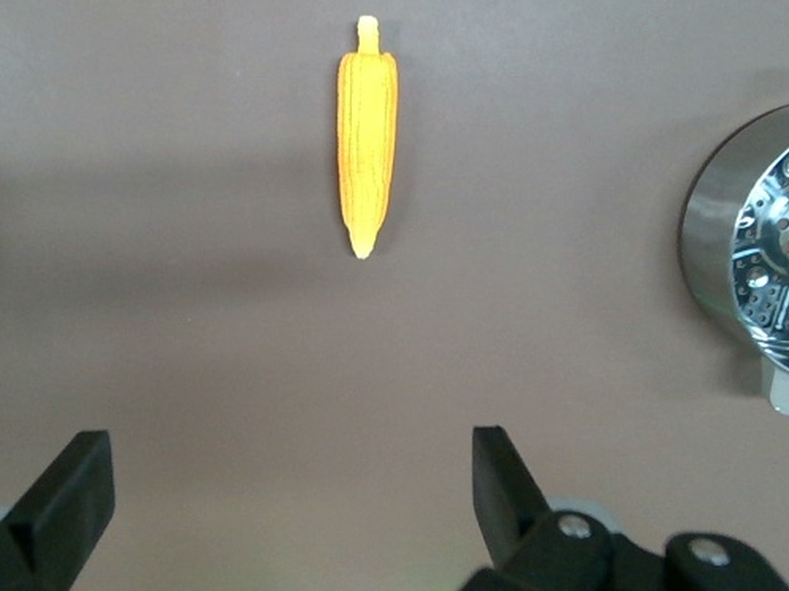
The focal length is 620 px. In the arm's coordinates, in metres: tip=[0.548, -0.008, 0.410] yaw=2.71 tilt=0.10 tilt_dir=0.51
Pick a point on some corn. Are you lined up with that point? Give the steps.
Corn: at (368, 75)
Spot straight below the gripper: (344, 194)
Error right in the image ~ 0.021 m
Error up in the image ~ 0.102 m
Image right, in the arm's axes = (cos(yaw), sin(yaw)) = (cos(2.71), sin(2.71)) = (-0.908, 0.418)
Image up, in the arm's axes = (-sin(yaw), cos(yaw)) = (-0.418, -0.908)
Move = error right * image right + error up * image up = 0.021 * (-0.908, 0.418) + 0.102 * (-0.418, -0.908) = (-0.062, -0.084) m
Goal = tip + move = (0.548, -0.008) + (-0.062, -0.084) = (0.486, -0.092) m
Distance to move = sqrt((-0.062)**2 + (-0.084)**2) = 0.104 m
Lined up (within 0.02 m)? 0.104 >= 0.02, so no
